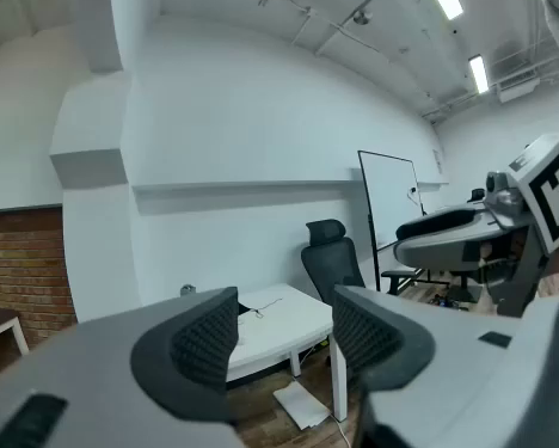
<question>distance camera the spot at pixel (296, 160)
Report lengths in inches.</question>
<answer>The camera is 51.4 inches from the spot at pixel (296, 160).</answer>
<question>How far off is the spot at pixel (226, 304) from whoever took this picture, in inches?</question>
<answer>Approximately 3.6 inches.</answer>
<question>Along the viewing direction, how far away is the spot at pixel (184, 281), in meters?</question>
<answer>About 1.069 meters.</answer>
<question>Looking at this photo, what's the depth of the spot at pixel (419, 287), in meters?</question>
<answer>2.072 meters from the camera.</answer>
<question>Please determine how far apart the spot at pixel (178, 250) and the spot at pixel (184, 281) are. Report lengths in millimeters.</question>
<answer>That's roughly 200 millimeters.</answer>
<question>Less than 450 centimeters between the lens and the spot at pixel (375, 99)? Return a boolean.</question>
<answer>True</answer>
